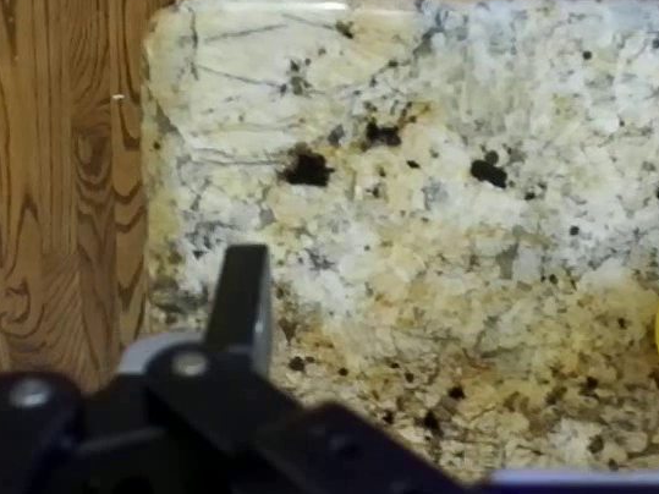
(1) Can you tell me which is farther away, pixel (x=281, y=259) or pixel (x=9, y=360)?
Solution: Pixel (x=9, y=360).
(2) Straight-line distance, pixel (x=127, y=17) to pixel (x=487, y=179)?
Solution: 39.9 in.
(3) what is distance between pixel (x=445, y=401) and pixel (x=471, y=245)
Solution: 3.0 in.
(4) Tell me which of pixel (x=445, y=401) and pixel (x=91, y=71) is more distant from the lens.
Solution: Pixel (x=91, y=71).
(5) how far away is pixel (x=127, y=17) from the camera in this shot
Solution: 50.6 in.
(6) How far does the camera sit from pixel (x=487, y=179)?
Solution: 15.2 in.
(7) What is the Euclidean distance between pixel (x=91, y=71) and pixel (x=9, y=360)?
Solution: 18.9 in.
